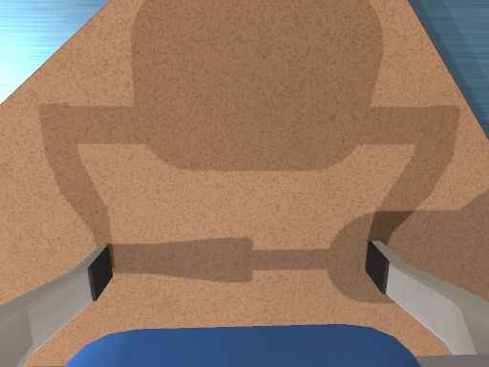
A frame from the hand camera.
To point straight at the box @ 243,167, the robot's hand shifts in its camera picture up.
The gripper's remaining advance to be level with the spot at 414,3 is 2.7 centimetres.
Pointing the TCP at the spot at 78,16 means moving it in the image up.
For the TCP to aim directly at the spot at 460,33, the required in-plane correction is 9.7 centimetres to the right and 9.3 centimetres up.
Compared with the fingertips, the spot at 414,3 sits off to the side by 7.5 centimetres to the right.
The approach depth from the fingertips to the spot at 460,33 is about 2.7 centimetres.
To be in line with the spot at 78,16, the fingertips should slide 6.8 centimetres to the left.
